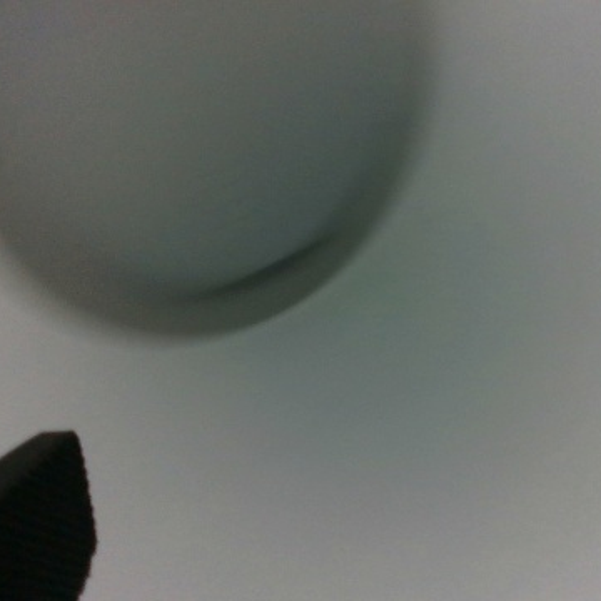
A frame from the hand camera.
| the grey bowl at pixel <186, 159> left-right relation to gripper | left |
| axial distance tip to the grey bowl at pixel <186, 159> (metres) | 0.211 |
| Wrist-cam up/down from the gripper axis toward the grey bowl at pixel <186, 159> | up |
